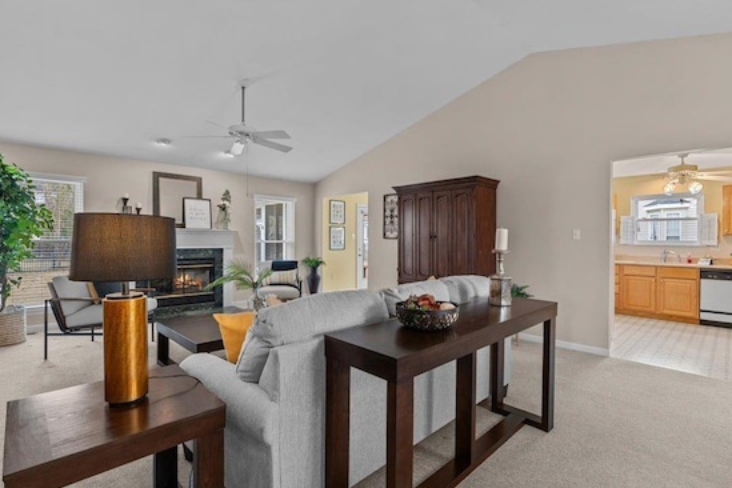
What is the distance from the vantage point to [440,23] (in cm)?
359

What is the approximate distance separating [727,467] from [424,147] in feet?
15.0

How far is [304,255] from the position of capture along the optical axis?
7659 mm

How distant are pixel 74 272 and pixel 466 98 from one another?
491 cm

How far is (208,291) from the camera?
6334 millimetres

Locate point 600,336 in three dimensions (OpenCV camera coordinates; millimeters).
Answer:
(2485, 982, 4114)

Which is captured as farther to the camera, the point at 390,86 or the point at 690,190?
the point at 690,190

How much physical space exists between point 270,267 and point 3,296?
358 cm

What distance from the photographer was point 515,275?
4783 millimetres

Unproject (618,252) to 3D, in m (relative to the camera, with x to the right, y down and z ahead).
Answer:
(4.28, 0.15, 6.60)

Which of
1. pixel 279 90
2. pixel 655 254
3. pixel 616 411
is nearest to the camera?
pixel 616 411

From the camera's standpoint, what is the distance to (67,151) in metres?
5.05

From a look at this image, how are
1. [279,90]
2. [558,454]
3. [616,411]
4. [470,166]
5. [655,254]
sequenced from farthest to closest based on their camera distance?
[655,254]
[470,166]
[279,90]
[616,411]
[558,454]

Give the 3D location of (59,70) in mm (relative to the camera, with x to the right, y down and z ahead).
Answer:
(-2675, -1517, 3393)

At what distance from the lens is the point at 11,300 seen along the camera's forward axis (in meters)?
4.78

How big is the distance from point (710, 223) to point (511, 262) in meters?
3.38

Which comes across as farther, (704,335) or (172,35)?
(704,335)

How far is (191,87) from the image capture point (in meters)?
3.96

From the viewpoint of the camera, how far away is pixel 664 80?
3683 millimetres

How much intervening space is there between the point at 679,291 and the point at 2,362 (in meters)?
8.13

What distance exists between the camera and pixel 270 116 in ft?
15.8

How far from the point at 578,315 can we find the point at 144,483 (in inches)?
164

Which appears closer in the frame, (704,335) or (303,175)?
(704,335)
